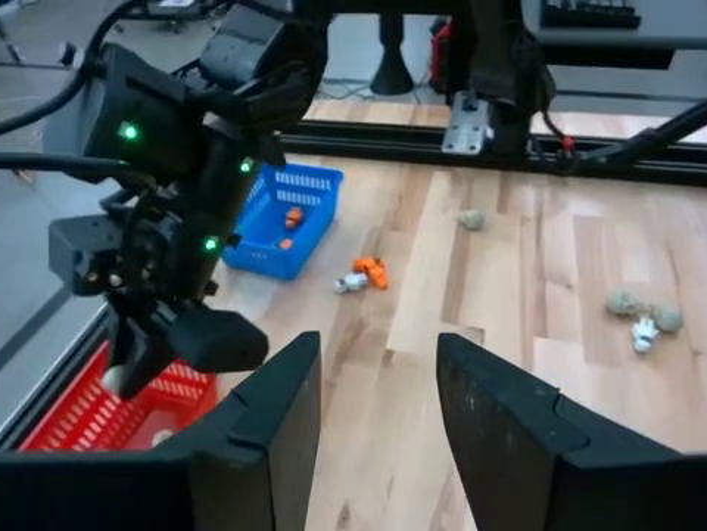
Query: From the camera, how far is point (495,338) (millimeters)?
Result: 450
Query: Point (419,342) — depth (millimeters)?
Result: 452
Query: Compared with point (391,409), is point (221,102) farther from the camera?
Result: No.
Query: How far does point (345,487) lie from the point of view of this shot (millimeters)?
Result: 358
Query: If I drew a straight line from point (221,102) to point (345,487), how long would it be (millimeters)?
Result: 285
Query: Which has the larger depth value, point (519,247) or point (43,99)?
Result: point (43,99)
